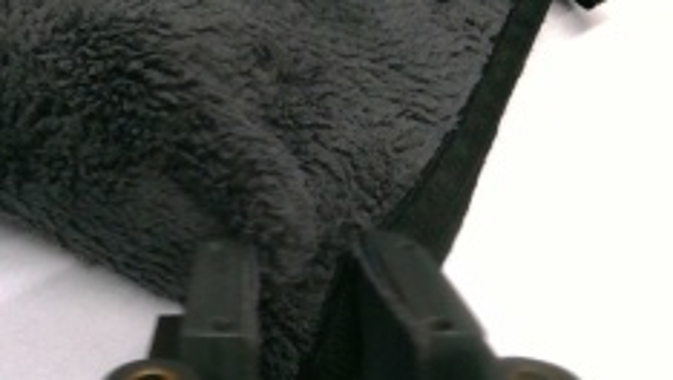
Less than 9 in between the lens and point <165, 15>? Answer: yes
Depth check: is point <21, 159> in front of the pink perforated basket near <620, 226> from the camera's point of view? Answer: not in view
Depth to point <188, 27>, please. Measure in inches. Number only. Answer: 3.8
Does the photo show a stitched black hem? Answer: yes
